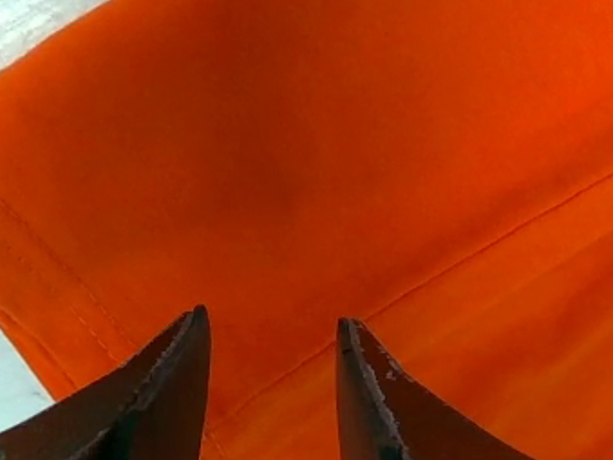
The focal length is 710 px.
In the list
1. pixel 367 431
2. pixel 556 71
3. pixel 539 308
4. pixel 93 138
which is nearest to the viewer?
pixel 367 431

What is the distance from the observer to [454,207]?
0.625 ft

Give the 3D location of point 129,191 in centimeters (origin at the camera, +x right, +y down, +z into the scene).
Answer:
(-4.2, -0.9, 16.9)

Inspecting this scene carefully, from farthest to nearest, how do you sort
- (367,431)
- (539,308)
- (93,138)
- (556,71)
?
(539,308), (556,71), (93,138), (367,431)

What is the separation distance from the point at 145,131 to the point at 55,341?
0.193 ft

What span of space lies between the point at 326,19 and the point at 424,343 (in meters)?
0.096

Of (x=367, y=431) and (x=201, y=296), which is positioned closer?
(x=367, y=431)

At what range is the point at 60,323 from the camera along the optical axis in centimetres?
17.6

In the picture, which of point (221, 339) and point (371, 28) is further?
point (221, 339)

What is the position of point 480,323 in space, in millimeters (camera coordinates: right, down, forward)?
(51, 27, 208)

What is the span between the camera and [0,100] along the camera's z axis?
15.3cm

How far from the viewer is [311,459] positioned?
211 mm

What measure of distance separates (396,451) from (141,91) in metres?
0.110

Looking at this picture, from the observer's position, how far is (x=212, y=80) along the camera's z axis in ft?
0.536

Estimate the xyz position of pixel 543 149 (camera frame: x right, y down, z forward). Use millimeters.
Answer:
(63, -21, 189)

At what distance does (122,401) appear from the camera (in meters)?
0.094

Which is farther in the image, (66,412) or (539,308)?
(539,308)

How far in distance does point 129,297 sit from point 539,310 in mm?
118

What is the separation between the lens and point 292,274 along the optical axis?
0.188 meters

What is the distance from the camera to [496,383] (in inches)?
8.59

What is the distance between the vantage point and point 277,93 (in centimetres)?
16.8

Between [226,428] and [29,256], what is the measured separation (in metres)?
0.075
